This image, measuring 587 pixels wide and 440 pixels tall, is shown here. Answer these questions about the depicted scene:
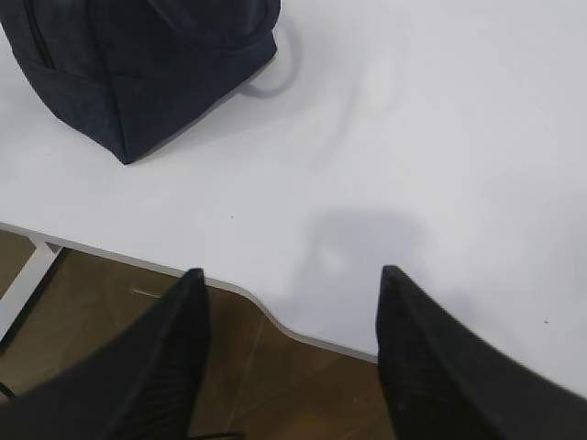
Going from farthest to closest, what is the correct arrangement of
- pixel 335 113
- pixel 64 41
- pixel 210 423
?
pixel 210 423
pixel 335 113
pixel 64 41

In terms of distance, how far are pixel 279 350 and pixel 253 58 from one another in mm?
783

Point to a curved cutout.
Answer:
(275, 321)

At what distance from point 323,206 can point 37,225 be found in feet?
0.820

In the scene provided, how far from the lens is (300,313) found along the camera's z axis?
355 millimetres

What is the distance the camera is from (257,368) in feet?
3.474

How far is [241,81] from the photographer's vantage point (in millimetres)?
498

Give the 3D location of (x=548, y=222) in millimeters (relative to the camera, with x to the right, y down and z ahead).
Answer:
(230, 17, 414)

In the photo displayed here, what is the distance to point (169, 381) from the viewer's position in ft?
0.278

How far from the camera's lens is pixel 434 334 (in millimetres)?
85

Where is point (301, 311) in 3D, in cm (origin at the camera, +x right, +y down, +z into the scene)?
(0.5, 8.5, 35.6)

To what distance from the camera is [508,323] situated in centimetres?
35.8

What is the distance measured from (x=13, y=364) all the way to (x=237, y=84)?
961mm

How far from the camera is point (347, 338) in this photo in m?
0.344

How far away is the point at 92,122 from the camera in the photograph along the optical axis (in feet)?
1.347

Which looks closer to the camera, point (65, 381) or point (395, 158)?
point (65, 381)

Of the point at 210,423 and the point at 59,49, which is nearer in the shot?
the point at 59,49

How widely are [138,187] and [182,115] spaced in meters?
0.083
